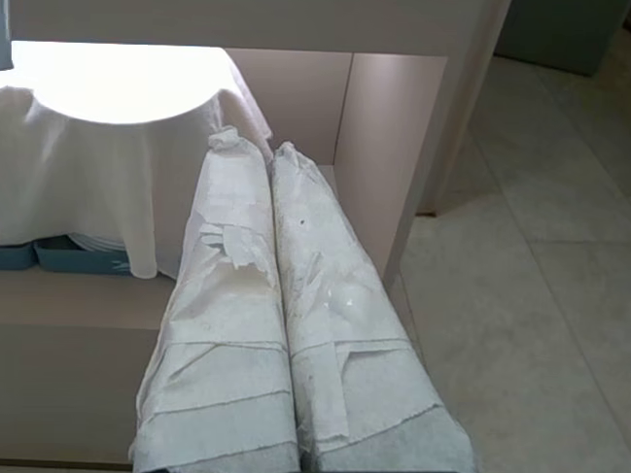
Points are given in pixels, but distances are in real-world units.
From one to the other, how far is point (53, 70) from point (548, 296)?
116.7 centimetres

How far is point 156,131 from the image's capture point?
67.5cm

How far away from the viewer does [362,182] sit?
0.849 metres

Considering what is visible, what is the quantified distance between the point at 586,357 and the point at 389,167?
869mm

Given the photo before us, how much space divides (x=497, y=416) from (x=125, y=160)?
35.36 inches

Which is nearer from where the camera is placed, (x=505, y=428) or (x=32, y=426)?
(x=32, y=426)

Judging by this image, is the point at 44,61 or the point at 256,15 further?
the point at 44,61

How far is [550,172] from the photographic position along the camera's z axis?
1.761 meters

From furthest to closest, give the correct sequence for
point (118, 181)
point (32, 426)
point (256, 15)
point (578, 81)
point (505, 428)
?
1. point (578, 81)
2. point (505, 428)
3. point (32, 426)
4. point (118, 181)
5. point (256, 15)

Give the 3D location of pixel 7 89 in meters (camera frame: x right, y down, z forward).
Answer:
(-0.346, -0.165, 0.662)

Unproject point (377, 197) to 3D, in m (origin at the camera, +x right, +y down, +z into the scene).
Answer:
(0.069, -0.047, 0.768)

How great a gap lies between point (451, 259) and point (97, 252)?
919mm

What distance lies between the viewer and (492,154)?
1771mm

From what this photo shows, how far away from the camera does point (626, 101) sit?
2031 millimetres

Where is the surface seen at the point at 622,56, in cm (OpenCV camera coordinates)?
(98.0, -58.8, 220.6)

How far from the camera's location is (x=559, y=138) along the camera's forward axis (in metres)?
1.865

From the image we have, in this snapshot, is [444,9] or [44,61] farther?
[44,61]

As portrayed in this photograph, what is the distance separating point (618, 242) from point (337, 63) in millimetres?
999

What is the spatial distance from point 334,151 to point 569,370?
0.691 m

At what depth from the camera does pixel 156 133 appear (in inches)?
26.57

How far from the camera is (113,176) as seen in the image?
68.8cm

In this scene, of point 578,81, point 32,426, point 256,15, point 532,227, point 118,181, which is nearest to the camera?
point 256,15

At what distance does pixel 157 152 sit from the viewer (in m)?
0.683
